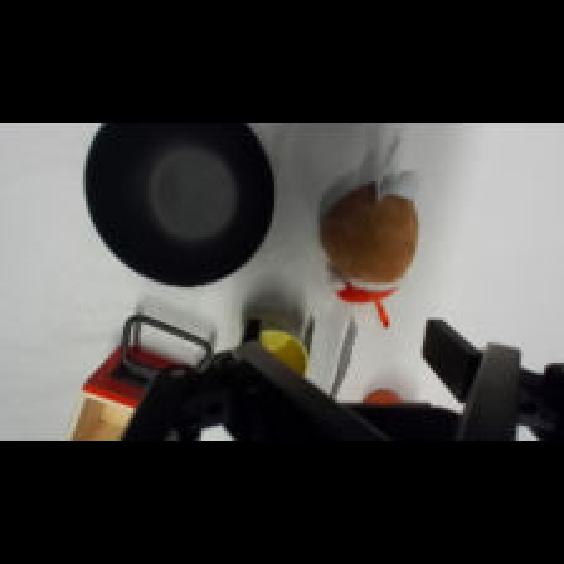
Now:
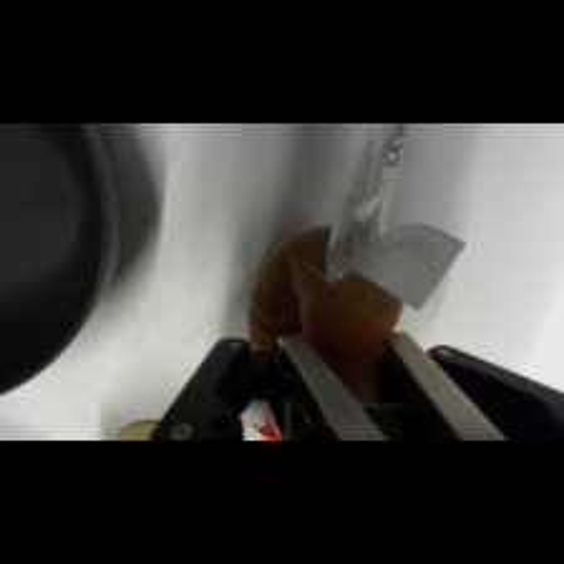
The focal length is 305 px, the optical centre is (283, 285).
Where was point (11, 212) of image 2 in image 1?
[202, 200]
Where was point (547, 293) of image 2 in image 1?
[478, 219]
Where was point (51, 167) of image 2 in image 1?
[221, 176]
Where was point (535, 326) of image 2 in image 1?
[474, 239]
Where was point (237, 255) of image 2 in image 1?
[311, 212]
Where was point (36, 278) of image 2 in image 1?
[213, 232]
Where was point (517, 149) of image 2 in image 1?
[452, 143]
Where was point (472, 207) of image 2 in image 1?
[431, 176]
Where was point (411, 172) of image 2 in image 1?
[397, 161]
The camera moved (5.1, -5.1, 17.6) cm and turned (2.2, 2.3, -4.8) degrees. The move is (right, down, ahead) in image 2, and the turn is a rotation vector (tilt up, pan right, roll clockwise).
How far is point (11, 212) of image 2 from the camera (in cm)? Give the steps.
Same point in image 1: (202, 200)
Lens distortion: small
Corrected for the turn = (202, 200) rotated by (-2.2, -2.3, 4.8) degrees = (197, 205)
Disparity in x = 197 - 11 = 186 px
Pixels from centre = 197 - 283 = -86 px
Depth = (focal length * move right - pixels from centre * move ahead) / disparity = (305 * 5.1 - (-86) * 17.6) / 186 = (1555.5 - (-1513.6)) / 186 = 3069.1 / 186 = 16.5 cm
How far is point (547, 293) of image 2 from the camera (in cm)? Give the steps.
Same point in image 1: (478, 219)
Lens distortion: small
Corrected for the turn = (478, 219) rotated by (-2.2, -2.3, 4.8) degrees = (464, 248)
Disparity in x = 464 - 547 = -83 px
Pixels from centre = 464 - 283 = 181 px
Depth = (focal length * move right - pixels from centre * move ahead) / disparity = (305 * 5.1 - 181 * 17.6) / (-83) = (1555.5 - 3185.6) / (-83) = -1630.1 / (-83) = 19.6 cm
